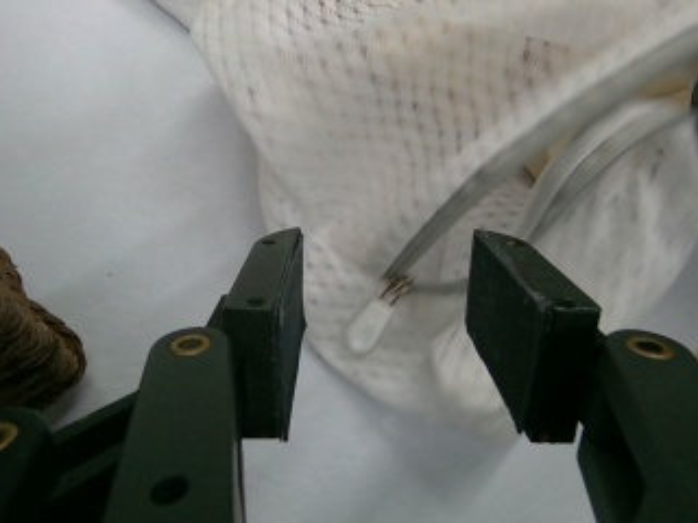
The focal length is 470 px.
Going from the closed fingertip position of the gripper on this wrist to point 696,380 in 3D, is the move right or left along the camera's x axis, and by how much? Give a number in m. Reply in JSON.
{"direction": "right", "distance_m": 0.038}

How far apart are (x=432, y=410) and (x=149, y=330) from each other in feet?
0.32

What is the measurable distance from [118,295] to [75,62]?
3.80 inches

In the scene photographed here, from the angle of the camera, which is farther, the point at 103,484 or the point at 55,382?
the point at 55,382

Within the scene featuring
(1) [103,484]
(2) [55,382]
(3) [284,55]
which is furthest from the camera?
(3) [284,55]

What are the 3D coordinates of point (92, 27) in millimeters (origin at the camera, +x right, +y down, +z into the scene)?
(-102, -93, 184)

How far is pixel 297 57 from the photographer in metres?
0.14

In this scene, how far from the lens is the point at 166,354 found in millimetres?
67

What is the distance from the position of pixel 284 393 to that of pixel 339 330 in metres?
0.08

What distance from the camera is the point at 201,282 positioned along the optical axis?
0.16 meters

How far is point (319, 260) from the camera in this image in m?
0.15

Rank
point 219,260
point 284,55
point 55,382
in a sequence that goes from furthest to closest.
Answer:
1. point 219,260
2. point 284,55
3. point 55,382

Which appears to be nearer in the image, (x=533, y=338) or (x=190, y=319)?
(x=533, y=338)

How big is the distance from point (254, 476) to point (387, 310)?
0.07m

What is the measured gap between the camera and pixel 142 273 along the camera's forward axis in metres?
0.15

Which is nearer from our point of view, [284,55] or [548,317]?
[548,317]

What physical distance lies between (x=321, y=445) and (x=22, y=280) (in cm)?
10.5

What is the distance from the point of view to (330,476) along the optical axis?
14.5 cm

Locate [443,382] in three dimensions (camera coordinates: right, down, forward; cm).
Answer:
(3.2, 4.1, 15.9)

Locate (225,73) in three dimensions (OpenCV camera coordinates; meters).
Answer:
(-0.038, -0.059, 0.146)

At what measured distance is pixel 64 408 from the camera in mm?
130

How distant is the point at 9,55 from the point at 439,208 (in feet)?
0.54

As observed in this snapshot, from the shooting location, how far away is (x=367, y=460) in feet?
0.49

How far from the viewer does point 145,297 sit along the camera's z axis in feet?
0.49

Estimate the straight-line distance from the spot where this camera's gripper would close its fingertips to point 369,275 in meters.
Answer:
0.04

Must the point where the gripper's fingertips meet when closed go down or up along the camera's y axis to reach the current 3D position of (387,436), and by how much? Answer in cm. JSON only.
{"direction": "down", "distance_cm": 5.1}

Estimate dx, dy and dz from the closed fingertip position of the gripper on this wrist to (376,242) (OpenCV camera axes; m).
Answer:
(0.000, -0.012, 0.033)
